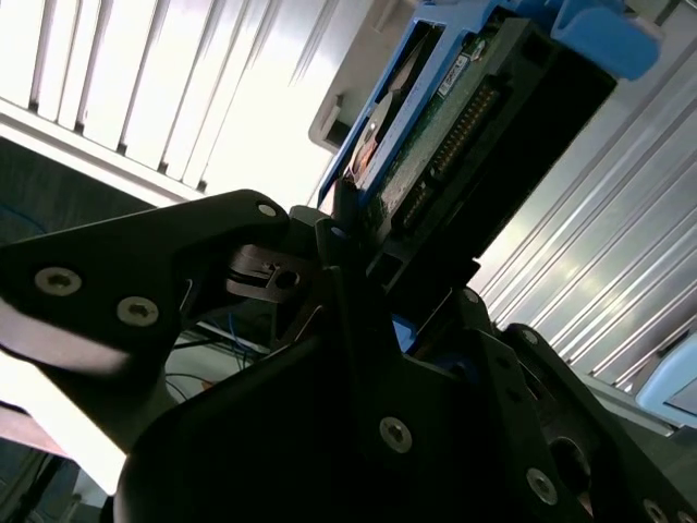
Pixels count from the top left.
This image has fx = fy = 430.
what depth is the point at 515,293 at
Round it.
Roughly 48 centimeters from the viewpoint.
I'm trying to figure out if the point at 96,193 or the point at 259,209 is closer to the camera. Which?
The point at 259,209, I think.
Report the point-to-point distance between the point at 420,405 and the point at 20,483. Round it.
Around 116 centimeters.
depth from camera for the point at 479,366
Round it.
The depth is 9 centimeters.
